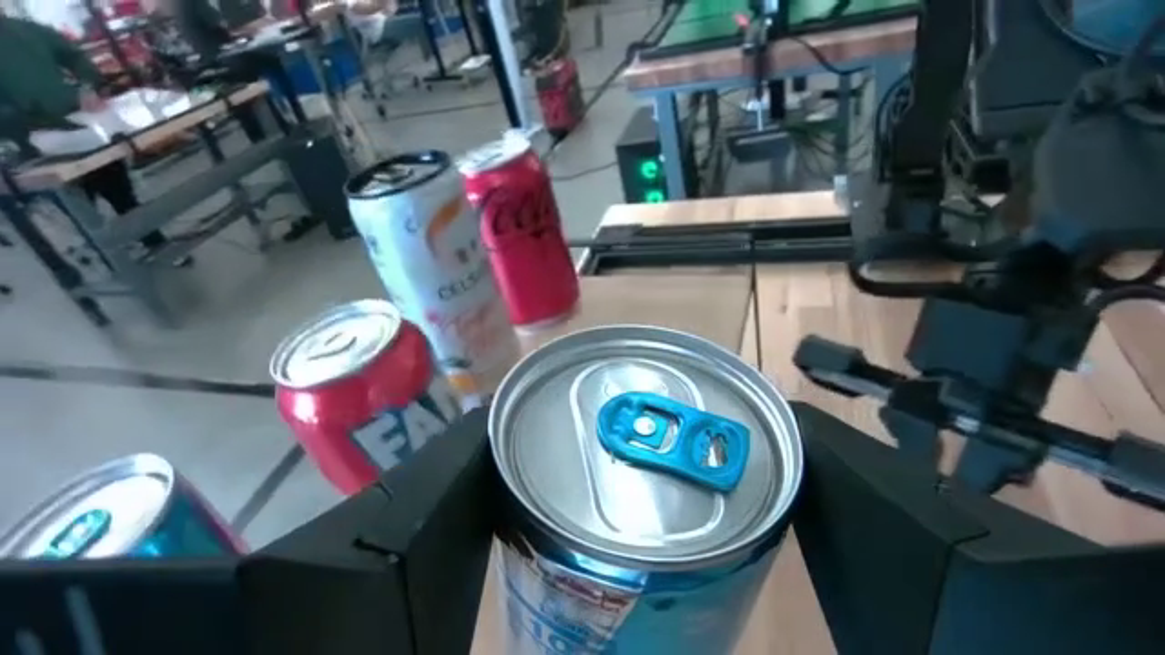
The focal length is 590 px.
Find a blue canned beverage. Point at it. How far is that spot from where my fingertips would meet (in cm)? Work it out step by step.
Where the fingertips would meet: pixel (641, 436), depth ≈ 11.0 cm
Blue canned beverage: pixel (641, 477), depth ≈ 9.0 cm
Forward = object depth − fingertip depth = 9.0 − 11.0 = -2.0 cm
Right of the fingertips ≈ -0.2 cm
Down from the fingertips ≈ 0.3 cm
Straight-line distance = √(forward² + right² + down²) = √((-2.0)² + (-0.2)² + 0.3²) = 2.0 cm
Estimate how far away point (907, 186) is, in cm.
62.5
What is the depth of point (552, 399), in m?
0.101
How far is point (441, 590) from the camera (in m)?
0.071
